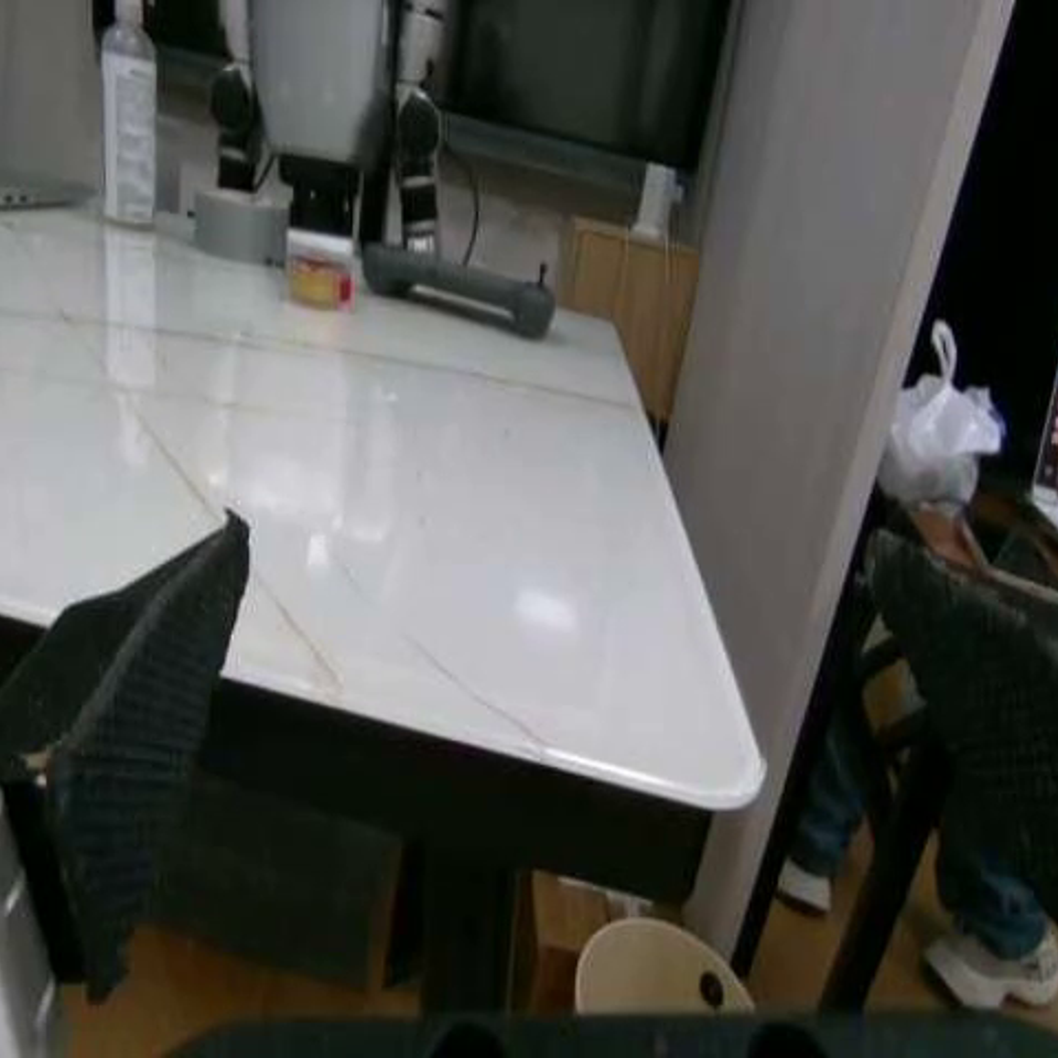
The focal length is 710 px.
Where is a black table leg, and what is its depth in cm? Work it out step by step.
Location: (470, 893)
Endpoints: (427, 930), (513, 931)
Span in the image = √((513 - 427)² + (931 - 930)²) = 86 px
Real span ≈ 4.2 cm
Distance = focal length · real span / span in the image = 710 · 4.2 / 86 = 34.7 cm
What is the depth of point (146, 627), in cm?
8.6
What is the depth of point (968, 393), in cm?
84.9
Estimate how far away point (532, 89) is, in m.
2.26
